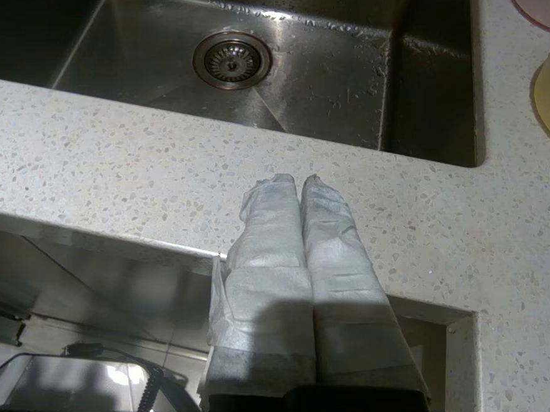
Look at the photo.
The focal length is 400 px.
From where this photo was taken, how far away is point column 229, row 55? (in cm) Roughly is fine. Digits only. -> 62
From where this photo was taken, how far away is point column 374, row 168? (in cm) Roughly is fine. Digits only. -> 27
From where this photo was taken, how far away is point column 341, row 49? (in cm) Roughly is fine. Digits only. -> 63
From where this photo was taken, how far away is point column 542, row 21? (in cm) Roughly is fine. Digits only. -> 34
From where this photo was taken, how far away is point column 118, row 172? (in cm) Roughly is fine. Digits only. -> 26
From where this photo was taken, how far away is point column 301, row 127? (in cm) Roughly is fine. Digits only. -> 56
